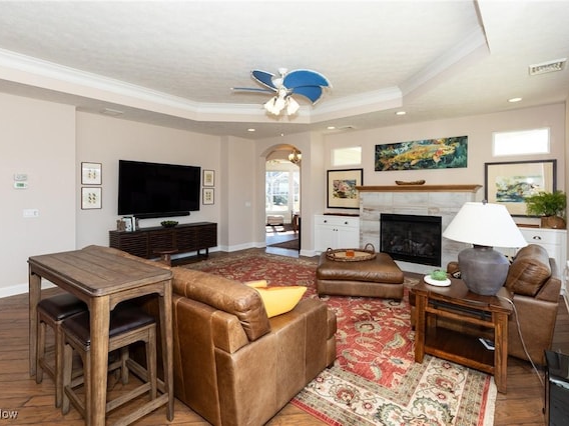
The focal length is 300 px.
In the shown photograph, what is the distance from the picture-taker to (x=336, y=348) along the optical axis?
2.62 m

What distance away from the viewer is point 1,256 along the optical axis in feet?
13.5

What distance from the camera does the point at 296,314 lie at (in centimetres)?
207

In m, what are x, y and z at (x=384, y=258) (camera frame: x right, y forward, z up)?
(1.45, 4.44, -0.66)

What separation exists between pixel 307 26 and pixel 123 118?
13.1ft

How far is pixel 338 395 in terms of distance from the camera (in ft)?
7.02

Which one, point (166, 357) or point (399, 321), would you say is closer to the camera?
point (166, 357)

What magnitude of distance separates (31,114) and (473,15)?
5449mm

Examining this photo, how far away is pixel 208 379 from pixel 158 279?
645mm

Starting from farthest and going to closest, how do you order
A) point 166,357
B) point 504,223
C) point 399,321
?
point 399,321, point 504,223, point 166,357

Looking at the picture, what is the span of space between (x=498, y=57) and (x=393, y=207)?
3137 millimetres

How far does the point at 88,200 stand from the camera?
17.0 ft

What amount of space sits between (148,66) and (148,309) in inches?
125

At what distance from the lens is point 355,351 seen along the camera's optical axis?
2.74 m

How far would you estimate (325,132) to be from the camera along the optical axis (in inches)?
267

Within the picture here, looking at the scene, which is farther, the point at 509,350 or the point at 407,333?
the point at 407,333

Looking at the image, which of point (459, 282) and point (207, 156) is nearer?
point (459, 282)

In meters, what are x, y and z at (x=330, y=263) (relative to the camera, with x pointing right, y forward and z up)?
(0.62, 4.17, -0.69)

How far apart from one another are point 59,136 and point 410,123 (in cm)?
590

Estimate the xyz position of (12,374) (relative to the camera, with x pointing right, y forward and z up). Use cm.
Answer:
(-214, 237, -127)

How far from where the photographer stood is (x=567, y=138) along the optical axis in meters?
4.13

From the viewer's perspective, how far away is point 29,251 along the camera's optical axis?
4.32 meters

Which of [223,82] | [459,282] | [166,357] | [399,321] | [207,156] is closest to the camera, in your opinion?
[166,357]
